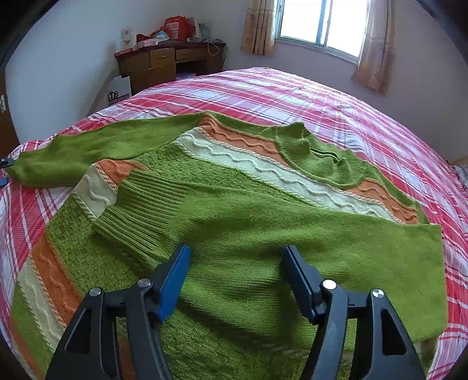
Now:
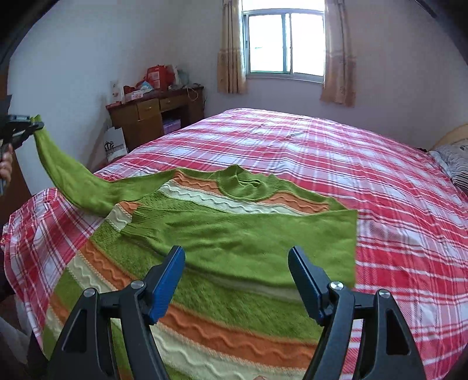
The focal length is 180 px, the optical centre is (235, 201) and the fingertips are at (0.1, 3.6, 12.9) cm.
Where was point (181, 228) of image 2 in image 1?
[227, 234]
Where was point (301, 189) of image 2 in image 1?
[388, 181]
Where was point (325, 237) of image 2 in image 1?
[425, 263]
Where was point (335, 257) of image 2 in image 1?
[437, 294]
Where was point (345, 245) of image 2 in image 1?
[440, 276]
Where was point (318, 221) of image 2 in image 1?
[418, 237]
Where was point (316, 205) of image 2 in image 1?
[406, 211]
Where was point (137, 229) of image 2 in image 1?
[127, 228]
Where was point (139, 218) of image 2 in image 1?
[131, 197]
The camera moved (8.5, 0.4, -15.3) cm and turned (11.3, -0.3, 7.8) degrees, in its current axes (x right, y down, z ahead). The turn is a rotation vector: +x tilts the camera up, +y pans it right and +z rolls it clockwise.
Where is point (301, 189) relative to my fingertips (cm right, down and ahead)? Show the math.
In image 1: (388, 181)
Lens distortion: too large to triangulate
Depth by eye: about 34.3 cm
Right of the camera: about 13.2 cm
Down from the camera: about -2.3 cm
From the fingertips = (right, down, depth) - fingertips = (13.2, -2.3, 34.3) - (0.1, 3.6, 12.9) = (13.1, -5.9, 21.4) cm
Would closing now pinch that exact spot? no
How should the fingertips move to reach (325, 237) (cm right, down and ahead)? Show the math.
In image 1: (425, 263)
Lens distortion: too large to triangulate
Depth by eye: about 24.1 cm
Right of the camera: about 13.3 cm
Down from the camera: about 5.4 cm
From the fingertips = (right, down, depth) - fingertips = (13.3, 5.4, 24.1) - (0.1, 3.6, 12.9) = (13.2, 1.8, 11.2) cm
Would closing now pinch that exact spot? no
